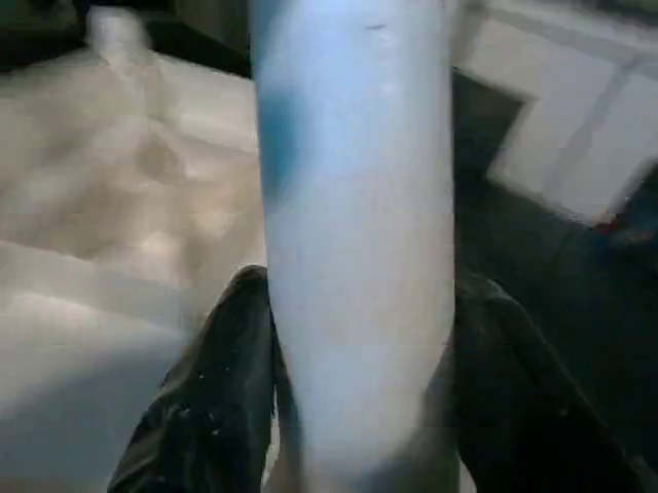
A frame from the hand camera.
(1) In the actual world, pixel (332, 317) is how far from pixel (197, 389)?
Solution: 0.026 m
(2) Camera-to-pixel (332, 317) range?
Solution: 0.073 m
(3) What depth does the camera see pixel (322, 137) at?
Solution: 0.068 m
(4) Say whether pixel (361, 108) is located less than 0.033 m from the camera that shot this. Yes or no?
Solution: no
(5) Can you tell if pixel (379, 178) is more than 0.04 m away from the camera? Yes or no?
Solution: yes
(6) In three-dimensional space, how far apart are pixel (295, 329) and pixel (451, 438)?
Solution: 0.040 m
